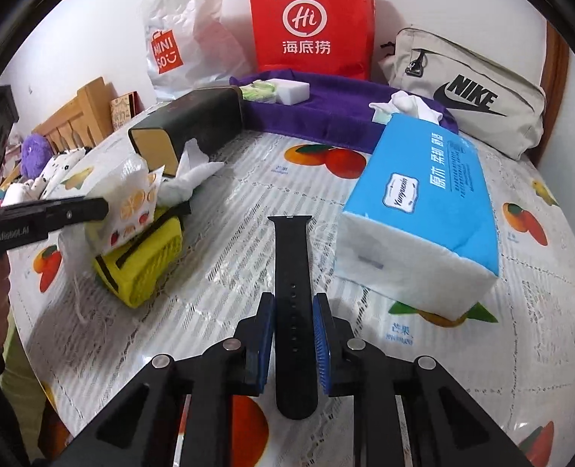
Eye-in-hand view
* **the surface at x=291, y=248 depth from viewpoint:** 153 mm.
* **farther from viewpoint the surface at x=300, y=69 vs the surface at x=424, y=125:** The surface at x=300, y=69.
* **proximity winner the surface at x=393, y=342 vs the surface at x=296, y=164:** The surface at x=393, y=342.
* **distant one of the surface at x=296, y=111, the surface at x=457, y=213:** The surface at x=296, y=111.
